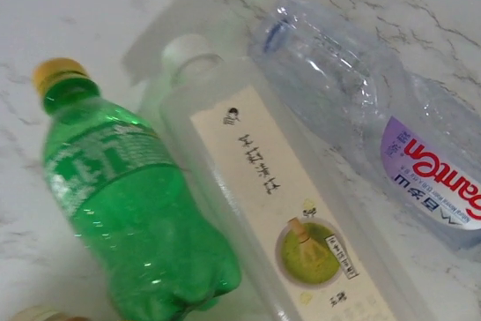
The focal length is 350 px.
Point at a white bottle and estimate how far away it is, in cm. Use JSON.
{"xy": [311, 260], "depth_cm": 14.4}
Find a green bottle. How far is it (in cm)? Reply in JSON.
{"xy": [117, 185], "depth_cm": 15.4}
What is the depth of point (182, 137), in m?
0.165
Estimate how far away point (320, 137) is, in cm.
20.0
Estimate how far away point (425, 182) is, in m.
0.158
